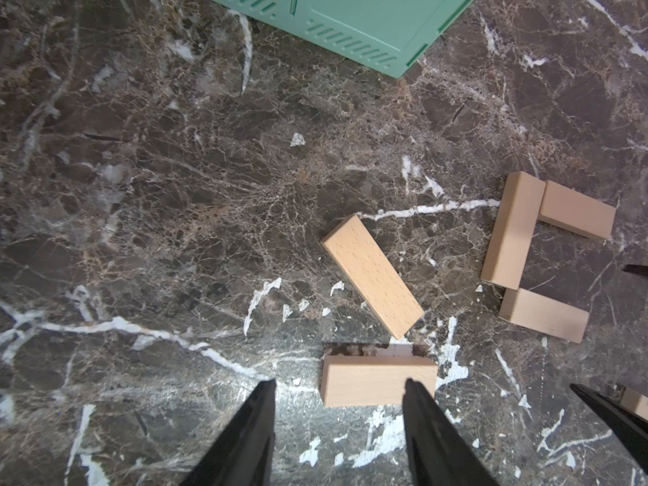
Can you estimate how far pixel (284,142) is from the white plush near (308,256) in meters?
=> not visible
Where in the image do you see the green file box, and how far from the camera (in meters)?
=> (351,33), 0.168 meters
